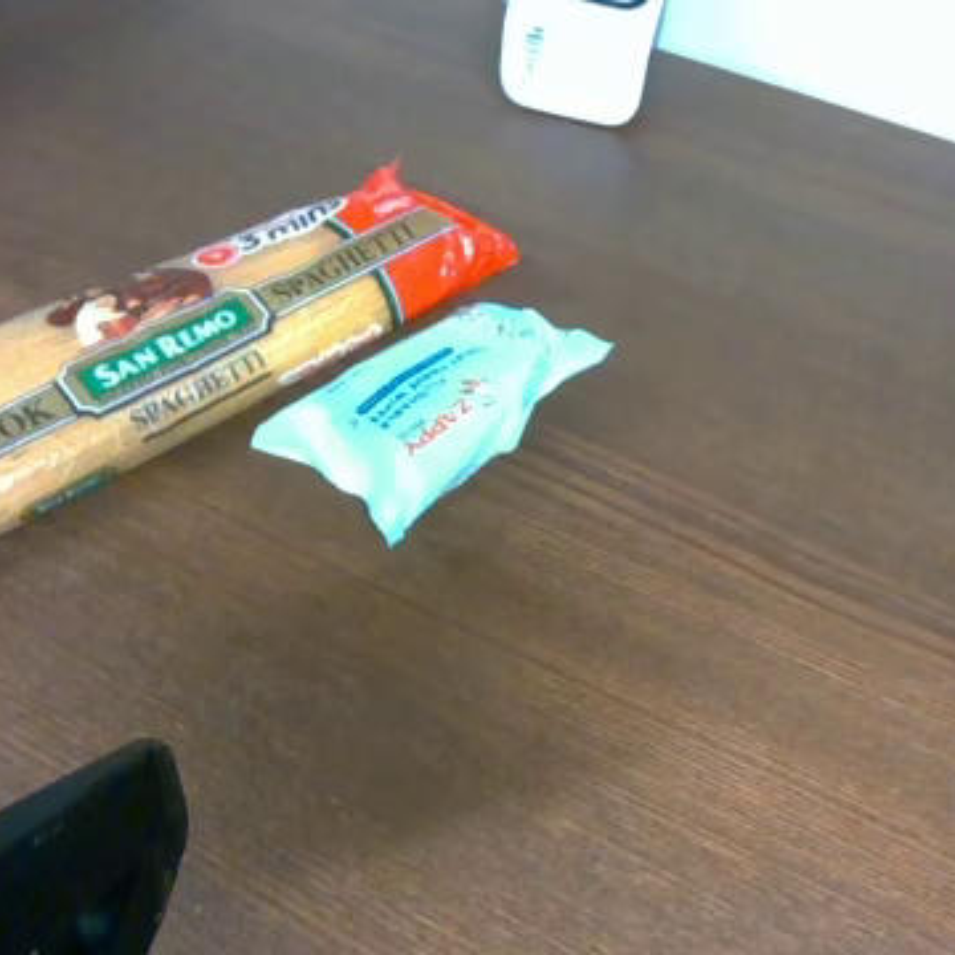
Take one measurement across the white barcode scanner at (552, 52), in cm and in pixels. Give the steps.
Physical span ≈ 9.0 cm
Opposite edges: (501, 46), (646, 64)
Span in pixels = √((646 − 501)² + (64 − 46)²) = 146 px
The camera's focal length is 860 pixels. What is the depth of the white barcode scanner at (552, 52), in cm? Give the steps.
Depth = focal length × physical span ÷ span in pixels = 860 × 9.0 ÷ 146 = 53.0 cm
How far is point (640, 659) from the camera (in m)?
0.310
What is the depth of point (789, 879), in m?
0.266
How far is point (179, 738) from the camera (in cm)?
27.0
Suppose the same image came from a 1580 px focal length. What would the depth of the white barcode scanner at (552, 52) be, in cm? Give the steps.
Depth = focal length × physical span ÷ span in pixels = 1580 × 9.0 ÷ 146 = 97.4 cm
